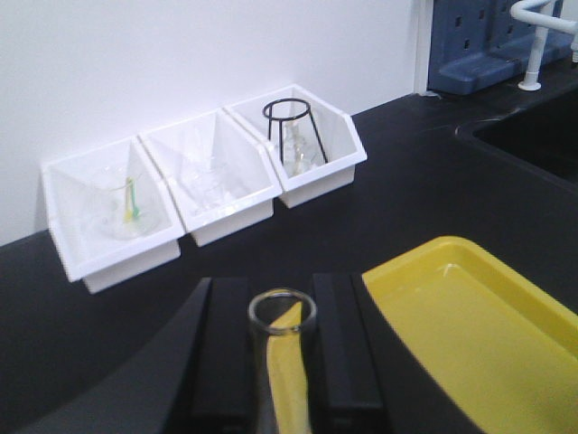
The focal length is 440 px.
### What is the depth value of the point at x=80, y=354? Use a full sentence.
Relative to the camera, the point at x=80, y=354 sits at a depth of 54.6 cm.

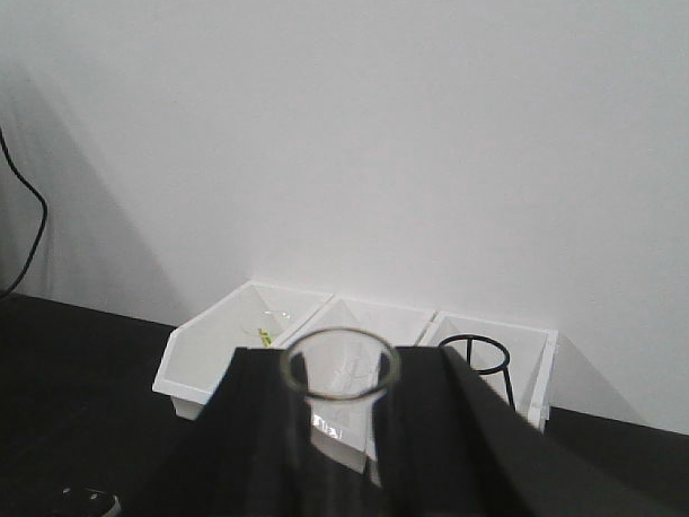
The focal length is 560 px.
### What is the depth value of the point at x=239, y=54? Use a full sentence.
Relative to the camera, the point at x=239, y=54 sits at a depth of 78.5 cm.

